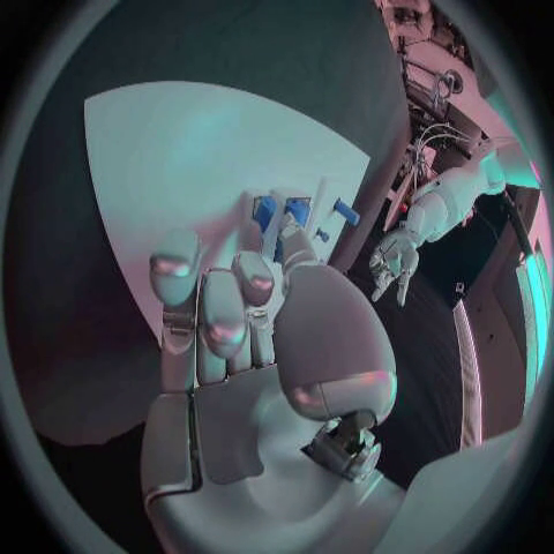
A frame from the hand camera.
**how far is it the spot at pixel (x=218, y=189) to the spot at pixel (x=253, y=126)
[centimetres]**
Around 5.0 cm.

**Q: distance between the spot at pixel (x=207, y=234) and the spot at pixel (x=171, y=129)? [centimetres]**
Around 7.4 cm.

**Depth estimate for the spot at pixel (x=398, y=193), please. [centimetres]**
Around 114.9 cm.

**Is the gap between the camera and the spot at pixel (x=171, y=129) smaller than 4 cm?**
No.

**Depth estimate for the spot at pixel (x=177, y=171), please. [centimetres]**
Around 8.3 cm.

